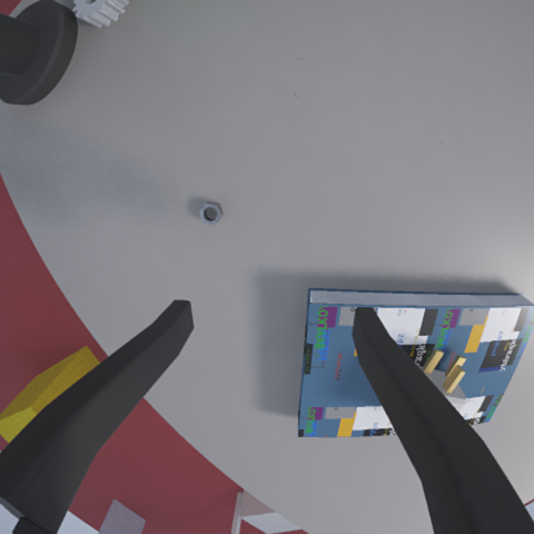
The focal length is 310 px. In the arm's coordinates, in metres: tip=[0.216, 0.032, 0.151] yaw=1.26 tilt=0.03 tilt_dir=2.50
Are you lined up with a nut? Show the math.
Nut: at (206, 217)
Spot straight below the gripper: (280, 264)
Gap right in the picture ≈ -0.047 m
Gap up in the picture ≈ 0.031 m
Picture right, in the arm's axes = (cos(yaw), sin(yaw)) = (cos(1.26), sin(1.26)) = (0.306, 0.952)
Picture up, in the arm's axes = (-sin(yaw), cos(yaw)) = (-0.952, 0.306)
Move = gap right × picture right + gap up × picture up = -0.047 × (0.306, 0.952) + 0.031 × (-0.952, 0.306) = (-0.044, -0.035) m
Goal = tip + move = (0.216, 0.032) + (-0.044, -0.035) = (0.172, -0.003) m
Distance to move = √((-0.044)² + (-0.035)²) = 0.056 m
Lined up (within 0.02 m)? 0.056 ≥ 0.02, so no
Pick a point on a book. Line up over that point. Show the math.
Book: at (419, 332)
Spot straight below the gripper: (280, 264)
Gap right in the picture ≈ 0.095 m
Gap up in the picture ≈ -0.037 m
Picture right, in the arm's axes = (cos(yaw), sin(yaw)) = (cos(1.26), sin(1.26)) = (0.306, 0.952)
Picture up, in the arm's axes = (-sin(yaw), cos(yaw)) = (-0.952, 0.306)
Move = gap right × picture right + gap up × picture up = 0.095 × (0.306, 0.952) + (-0.037) × (-0.952, 0.306) = (0.064, 0.079) m
Goal = tip + move = (0.216, 0.032) + (0.064, 0.079) = (0.280, 0.111) m
Distance to move = √(0.064² + 0.079²) = 0.102 m
Lined up before moving (within 0.02 m)? 0.102 ≥ 0.02, so no
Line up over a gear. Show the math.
Gear: at (99, 10)
Spot straight below the gripper: (280, 264)
Gap right in the picture ≈ -0.120 m
Gap up in the picture ≈ 0.179 m
Picture right, in the arm's axes = (cos(yaw), sin(yaw)) = (cos(1.26), sin(1.26)) = (0.306, 0.952)
Picture up, in the arm's axes = (-sin(yaw), cos(yaw)) = (-0.952, 0.306)
Move = gap right × picture right + gap up × picture up = -0.120 × (0.306, 0.952) + 0.179 × (-0.952, 0.306) = (-0.207, -0.059) m
Goal = tip + move = (0.216, 0.032) + (-0.207, -0.059) = (0.009, -0.027) m
Distance to move = √((-0.207)² + (-0.059)²) = 0.215 m
Lined up before moving (within 0.02 m)? 0.215 ≥ 0.02, so no
